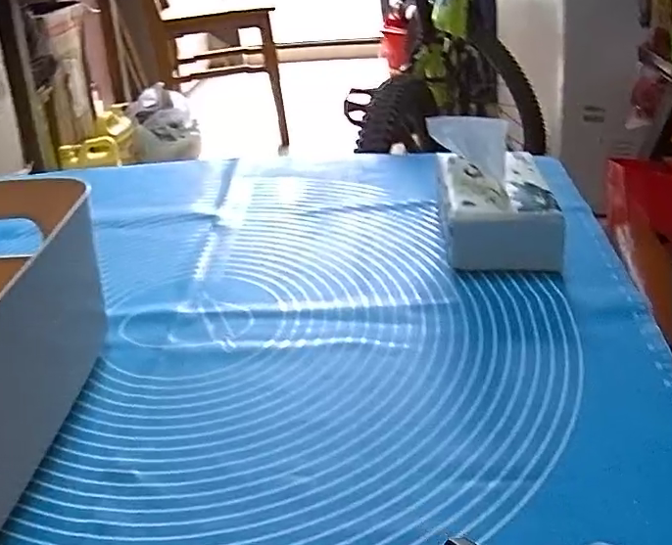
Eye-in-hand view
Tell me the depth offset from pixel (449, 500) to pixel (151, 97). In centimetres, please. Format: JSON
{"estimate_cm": 168.2}
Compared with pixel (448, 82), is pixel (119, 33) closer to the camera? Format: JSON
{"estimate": false}
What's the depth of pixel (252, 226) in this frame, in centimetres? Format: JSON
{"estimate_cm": 65.4}
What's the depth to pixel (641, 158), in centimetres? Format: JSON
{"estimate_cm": 134.5}
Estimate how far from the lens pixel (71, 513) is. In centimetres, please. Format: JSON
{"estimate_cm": 35.1}
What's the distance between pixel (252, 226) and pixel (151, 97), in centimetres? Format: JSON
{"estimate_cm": 152.8}
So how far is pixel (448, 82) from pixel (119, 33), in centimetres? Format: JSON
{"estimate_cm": 127.9}
